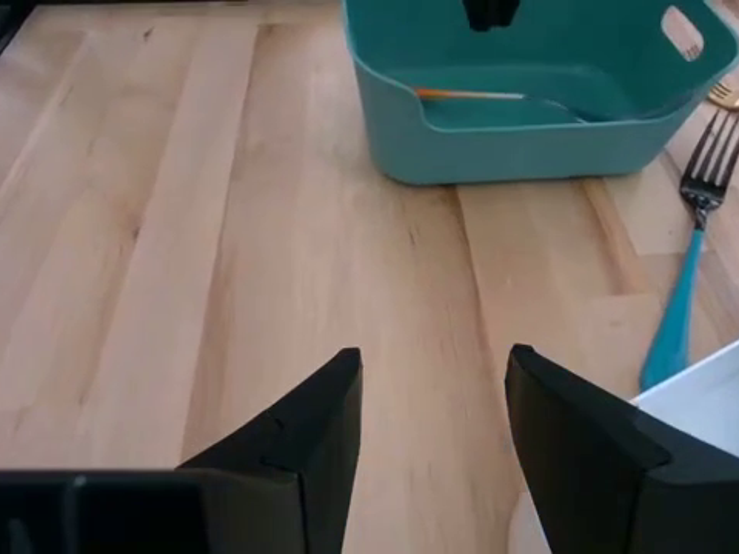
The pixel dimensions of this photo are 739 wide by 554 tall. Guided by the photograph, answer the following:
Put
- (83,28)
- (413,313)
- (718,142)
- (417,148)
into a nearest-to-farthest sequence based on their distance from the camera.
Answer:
1. (413,313)
2. (417,148)
3. (718,142)
4. (83,28)

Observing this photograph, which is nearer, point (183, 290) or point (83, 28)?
point (183, 290)

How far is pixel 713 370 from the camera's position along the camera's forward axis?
183 millimetres

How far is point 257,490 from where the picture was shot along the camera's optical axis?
44 millimetres

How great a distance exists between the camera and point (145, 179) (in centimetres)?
31.0

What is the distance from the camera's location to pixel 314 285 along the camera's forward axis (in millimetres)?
260

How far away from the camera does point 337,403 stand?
7.7 centimetres

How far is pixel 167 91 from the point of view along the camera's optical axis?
36.5cm

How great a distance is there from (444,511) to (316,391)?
0.139 m

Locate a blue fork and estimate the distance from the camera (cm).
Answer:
[684, 287], 25.0 cm

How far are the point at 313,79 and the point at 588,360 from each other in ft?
0.904

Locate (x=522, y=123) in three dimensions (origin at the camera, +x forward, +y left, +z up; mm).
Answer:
(332, -104, 103)

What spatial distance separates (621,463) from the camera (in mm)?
62

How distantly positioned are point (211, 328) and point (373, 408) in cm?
8.9

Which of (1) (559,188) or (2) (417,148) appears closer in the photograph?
(2) (417,148)

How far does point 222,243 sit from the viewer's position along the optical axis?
0.913ft

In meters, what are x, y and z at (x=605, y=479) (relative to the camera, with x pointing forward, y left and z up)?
(0.066, -0.032, -0.028)

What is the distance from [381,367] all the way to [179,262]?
124mm
